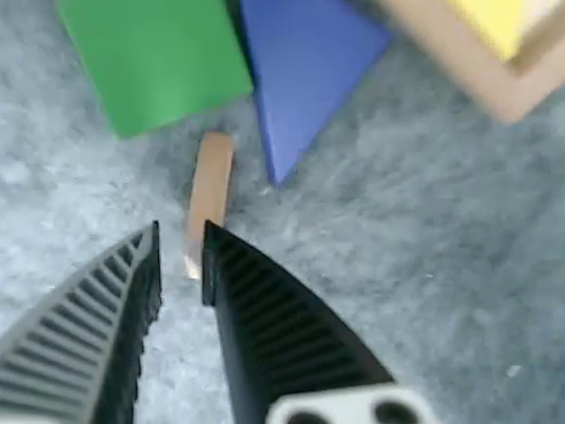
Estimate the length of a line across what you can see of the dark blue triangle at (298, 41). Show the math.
Actual size ~ 3.2 cm
Edge pixels: (249, 50), (383, 27)
Size in the image = sqrt((383 - 249)**2 + (50 - 27)**2) = 136 px
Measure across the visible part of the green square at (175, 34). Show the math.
Actual size ~ 3.5 cm
Edge pixels: (86, 68), (227, 16)
Size in the image = sqrt((227 - 86)**2 + (68 - 16)**2) = 150 px
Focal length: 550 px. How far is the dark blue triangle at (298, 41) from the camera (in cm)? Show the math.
Distance = focal length * actual size / size in the image = 550 * 3.2 / 136 = 12.9 cm
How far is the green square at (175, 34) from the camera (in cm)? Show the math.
Distance = focal length * actual size / size in the image = 550 * 3.5 / 150 = 12.8 cm
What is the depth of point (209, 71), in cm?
13.0
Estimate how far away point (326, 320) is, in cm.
9.6
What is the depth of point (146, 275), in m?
0.116
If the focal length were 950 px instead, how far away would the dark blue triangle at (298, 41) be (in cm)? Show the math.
Distance = focal length * actual size / size in the image = 950 * 3.2 / 136 = 22.4 cm
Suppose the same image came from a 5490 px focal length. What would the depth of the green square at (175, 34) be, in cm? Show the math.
Distance = focal length * actual size / size in the image = 5490 * 3.5 / 150 = 128.1 cm
